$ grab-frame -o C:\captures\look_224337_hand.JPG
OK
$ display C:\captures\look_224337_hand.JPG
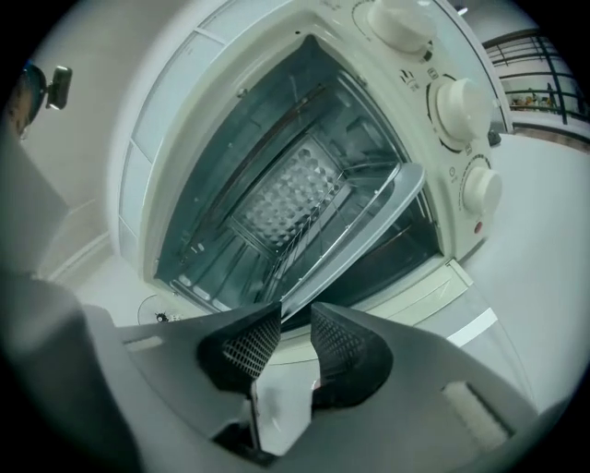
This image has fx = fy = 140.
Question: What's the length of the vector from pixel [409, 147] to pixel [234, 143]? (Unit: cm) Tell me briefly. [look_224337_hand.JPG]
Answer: About 13.1 cm.

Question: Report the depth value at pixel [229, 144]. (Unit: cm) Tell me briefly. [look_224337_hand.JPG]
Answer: It's roughly 9.8 cm from the lens.

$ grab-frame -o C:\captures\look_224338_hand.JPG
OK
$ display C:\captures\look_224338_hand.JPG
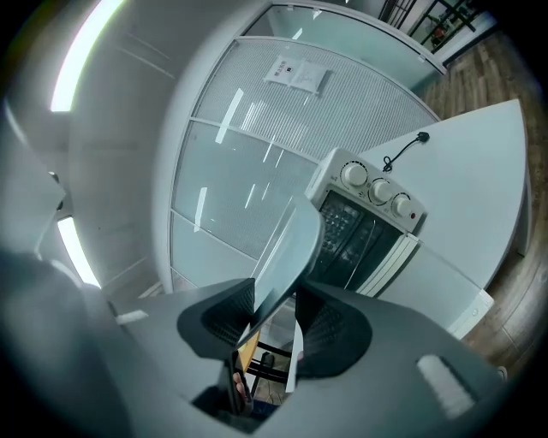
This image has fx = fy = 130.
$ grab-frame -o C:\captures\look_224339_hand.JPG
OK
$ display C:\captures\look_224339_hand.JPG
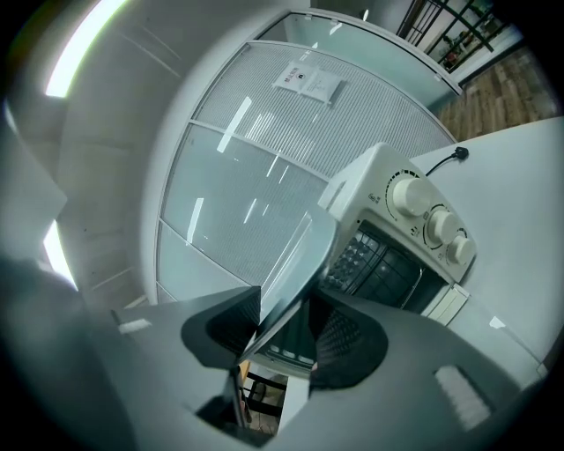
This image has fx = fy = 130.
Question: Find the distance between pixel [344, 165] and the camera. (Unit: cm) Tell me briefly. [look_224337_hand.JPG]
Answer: Roughly 25.3 cm.

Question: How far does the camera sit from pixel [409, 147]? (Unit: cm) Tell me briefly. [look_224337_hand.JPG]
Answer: Its depth is about 6.5 cm.

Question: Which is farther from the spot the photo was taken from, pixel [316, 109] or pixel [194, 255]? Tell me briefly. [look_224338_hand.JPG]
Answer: Pixel [194, 255] sits farther back.

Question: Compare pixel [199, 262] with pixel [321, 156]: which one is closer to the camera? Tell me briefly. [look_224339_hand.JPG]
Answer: Pixel [321, 156] sits closer.

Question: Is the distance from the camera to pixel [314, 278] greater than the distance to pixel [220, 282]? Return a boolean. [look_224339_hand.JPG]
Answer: False

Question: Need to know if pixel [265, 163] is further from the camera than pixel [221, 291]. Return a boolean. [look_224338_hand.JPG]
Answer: True

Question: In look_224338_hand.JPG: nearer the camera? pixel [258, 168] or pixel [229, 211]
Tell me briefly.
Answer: Pixel [258, 168] is closer.

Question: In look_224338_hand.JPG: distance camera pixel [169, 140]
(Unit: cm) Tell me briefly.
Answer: Around 120.2 cm.

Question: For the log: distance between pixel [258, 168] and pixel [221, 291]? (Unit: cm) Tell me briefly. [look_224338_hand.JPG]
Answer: Around 108.8 cm, point to point.

